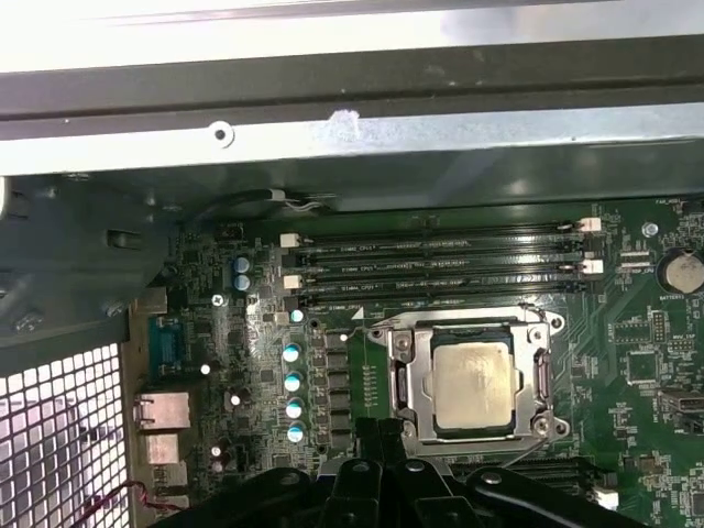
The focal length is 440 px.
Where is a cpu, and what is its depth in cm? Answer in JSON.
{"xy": [473, 382], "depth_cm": 22.0}
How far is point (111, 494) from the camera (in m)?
0.18
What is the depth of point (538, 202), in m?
0.23
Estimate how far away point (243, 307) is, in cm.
22.9
